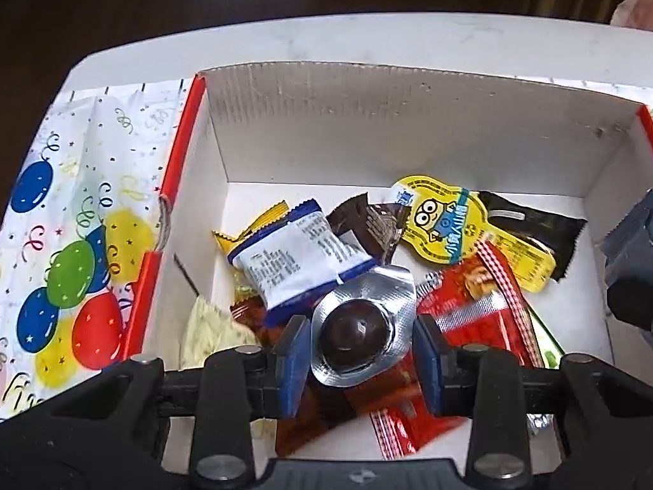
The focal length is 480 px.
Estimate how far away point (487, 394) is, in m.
0.084
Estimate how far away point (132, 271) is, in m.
0.291
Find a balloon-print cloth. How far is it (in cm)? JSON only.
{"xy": [79, 230], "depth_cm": 31.2}
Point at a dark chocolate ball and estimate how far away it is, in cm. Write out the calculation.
Pixel: (357, 330)
Edges: (327, 363), (379, 306)
Span in the image = sqrt((379 - 327)^2 + (363 - 306)^2) = 77 px
True span: about 2.6 cm
Distance = focal length * true span / span in the image = 480 * 2.6 / 77 = 16.2 cm
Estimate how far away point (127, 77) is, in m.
0.399
